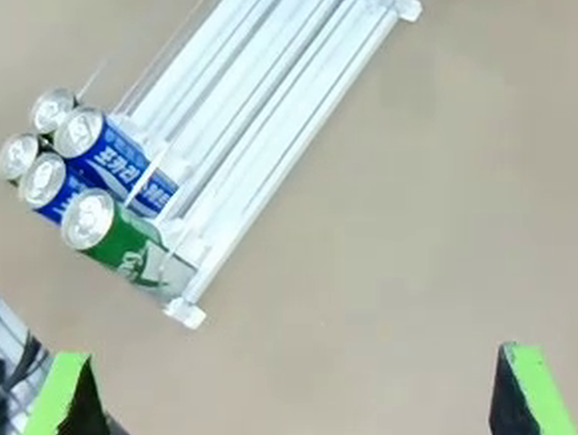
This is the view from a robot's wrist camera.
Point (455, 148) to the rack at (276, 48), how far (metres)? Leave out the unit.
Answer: 0.231
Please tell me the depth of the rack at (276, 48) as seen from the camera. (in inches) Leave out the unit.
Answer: 29.1
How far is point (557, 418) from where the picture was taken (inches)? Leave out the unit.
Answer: 5.0
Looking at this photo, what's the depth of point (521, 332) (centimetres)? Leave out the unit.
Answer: 53.3
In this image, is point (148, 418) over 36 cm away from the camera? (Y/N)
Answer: Y
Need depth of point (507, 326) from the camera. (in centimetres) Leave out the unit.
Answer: 54.1
